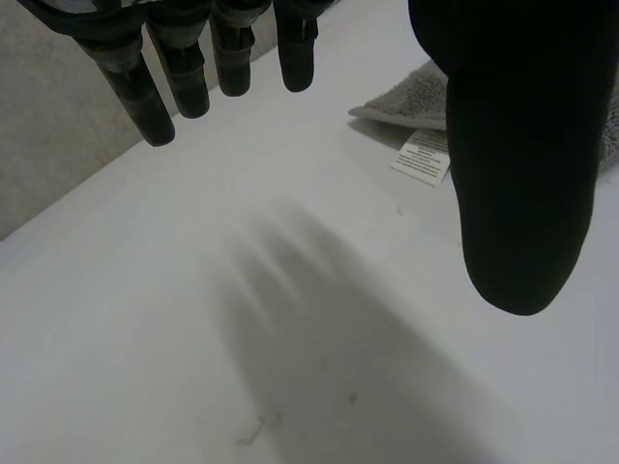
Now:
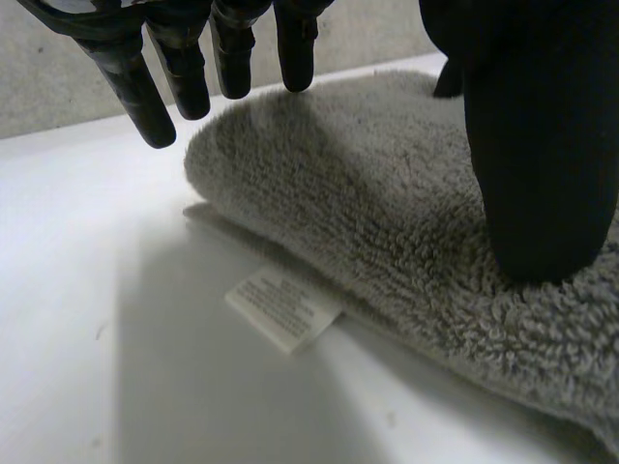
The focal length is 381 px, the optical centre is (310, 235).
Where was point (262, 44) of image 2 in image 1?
out of view
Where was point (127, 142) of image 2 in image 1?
[240, 116]
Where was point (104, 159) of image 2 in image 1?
[238, 134]
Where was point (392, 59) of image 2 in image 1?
out of view
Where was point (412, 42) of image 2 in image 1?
out of view
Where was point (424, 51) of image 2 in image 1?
out of view
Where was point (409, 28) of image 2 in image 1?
out of view
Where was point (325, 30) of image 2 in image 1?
out of view
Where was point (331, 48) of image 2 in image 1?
out of view
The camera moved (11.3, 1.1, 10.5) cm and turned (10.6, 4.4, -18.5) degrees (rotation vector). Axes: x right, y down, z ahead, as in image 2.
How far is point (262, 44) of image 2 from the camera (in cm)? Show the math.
In image 1: out of view, so can't triangulate
Estimated depth ≈ 61.4 cm
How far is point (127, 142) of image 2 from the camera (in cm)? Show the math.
In image 1: (240, 116)
Lens distortion: small
With the camera's turn undone = (240, 116) rotated by (-10.6, -4.4, 18.5) degrees = (243, 168)
Parallax in x = 243 − 127 = 116 px
Pixels from centre = 243 − 310 = -67 px
Depth = (focal length × move right − pixels from centre × move ahead) / parallax = (381 × 11.3 − (-67) × 10.5) / 116 = (4305.3 − (-703.5)) / 116 = 5008.8 / 116 = 43.2 cm
